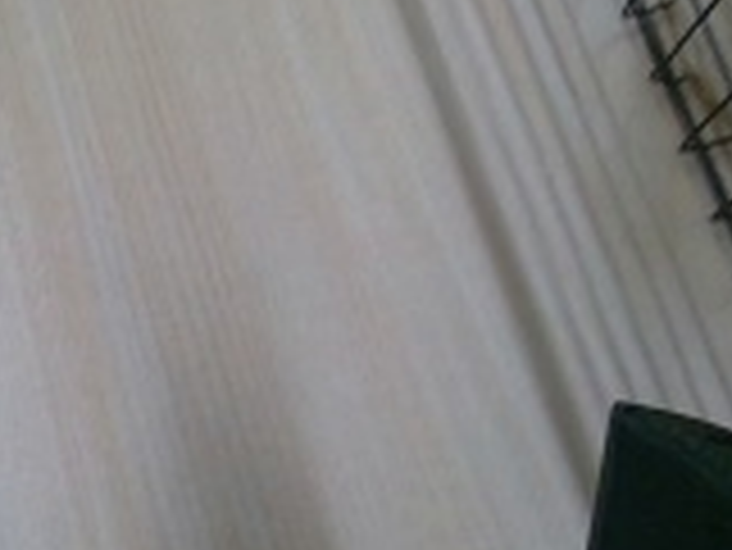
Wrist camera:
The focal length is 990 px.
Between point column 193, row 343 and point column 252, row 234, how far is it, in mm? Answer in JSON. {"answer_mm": 23}
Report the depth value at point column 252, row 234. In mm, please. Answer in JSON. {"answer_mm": 180}
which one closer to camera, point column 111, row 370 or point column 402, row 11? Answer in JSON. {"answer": "point column 111, row 370"}
